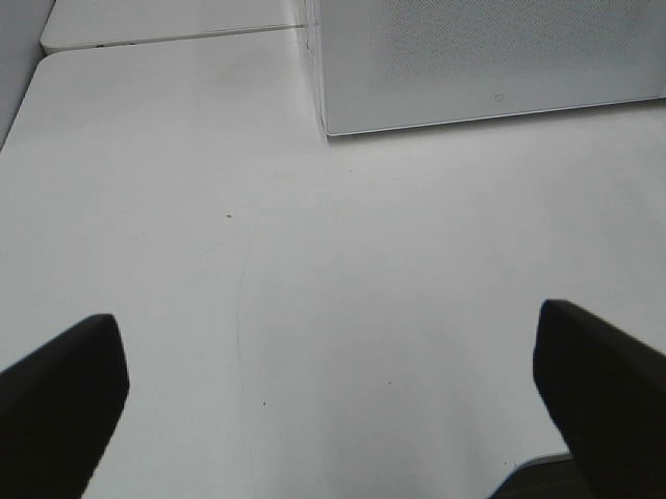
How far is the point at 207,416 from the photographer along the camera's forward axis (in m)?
0.355

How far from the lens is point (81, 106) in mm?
598

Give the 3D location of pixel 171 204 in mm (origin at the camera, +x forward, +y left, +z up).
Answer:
(487, 151, 21)

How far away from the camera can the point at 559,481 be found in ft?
1.038

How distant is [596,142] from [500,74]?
12.1 centimetres

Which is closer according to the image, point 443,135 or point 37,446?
point 37,446

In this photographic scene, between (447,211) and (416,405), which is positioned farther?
(447,211)

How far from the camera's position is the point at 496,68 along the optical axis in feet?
1.544

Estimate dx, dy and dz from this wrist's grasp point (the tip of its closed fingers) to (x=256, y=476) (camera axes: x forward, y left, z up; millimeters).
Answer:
(207, 47, -127)

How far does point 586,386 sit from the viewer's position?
102 mm

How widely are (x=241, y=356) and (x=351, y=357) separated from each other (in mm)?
81

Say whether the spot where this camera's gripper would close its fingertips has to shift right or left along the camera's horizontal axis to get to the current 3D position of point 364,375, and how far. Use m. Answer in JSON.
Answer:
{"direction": "right", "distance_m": 0.024}

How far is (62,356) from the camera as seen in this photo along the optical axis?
97 mm

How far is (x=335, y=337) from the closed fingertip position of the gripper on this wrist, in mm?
272

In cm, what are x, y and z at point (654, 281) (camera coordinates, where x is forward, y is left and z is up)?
(40.1, -25.0, -4.2)

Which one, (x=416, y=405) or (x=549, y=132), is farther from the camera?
(x=549, y=132)

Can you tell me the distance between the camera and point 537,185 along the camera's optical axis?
47.2cm

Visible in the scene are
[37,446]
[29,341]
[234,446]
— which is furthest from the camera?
[29,341]

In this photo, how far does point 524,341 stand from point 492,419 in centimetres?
6.5

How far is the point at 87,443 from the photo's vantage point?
0.104 m

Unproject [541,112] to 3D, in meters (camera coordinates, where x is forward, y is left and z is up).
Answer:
(0.535, -0.218, 0.118)

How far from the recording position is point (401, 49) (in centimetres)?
43.9

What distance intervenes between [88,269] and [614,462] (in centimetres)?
43.5

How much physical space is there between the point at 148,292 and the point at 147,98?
0.277 m

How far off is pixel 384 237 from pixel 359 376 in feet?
0.421

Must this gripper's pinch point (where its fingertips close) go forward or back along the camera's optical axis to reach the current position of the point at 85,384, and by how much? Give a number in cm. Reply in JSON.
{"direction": "back", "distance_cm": 1.7}

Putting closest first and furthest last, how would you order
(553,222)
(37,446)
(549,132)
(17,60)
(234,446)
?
1. (37,446)
2. (234,446)
3. (553,222)
4. (549,132)
5. (17,60)
